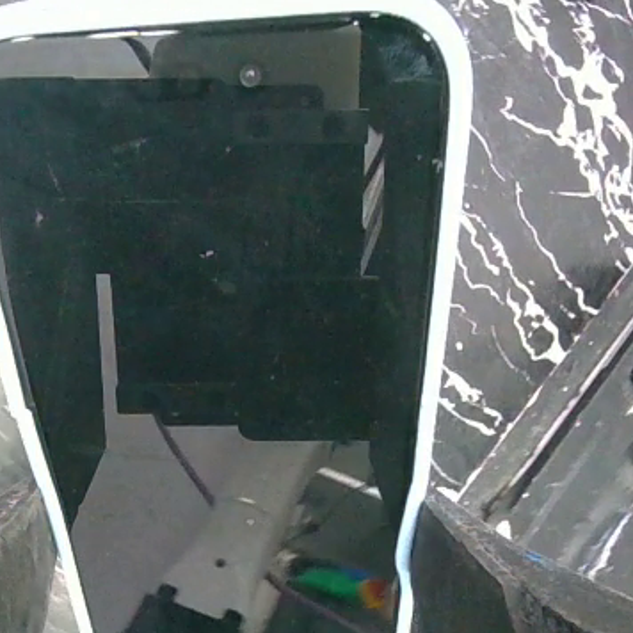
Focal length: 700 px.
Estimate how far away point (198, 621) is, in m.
0.152
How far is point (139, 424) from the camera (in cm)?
12.4
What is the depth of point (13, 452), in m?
0.276
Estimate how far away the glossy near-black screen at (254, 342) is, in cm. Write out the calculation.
Physical size ~ 7.2 cm
Endpoints: (5, 354), (445, 333)
Size in the image = sqrt((445 - 5)**2 + (354 - 333)**2) = 441 px
Depth = focal length * physical size / size in the image = 700 * 7.2 / 441 = 11.4 cm
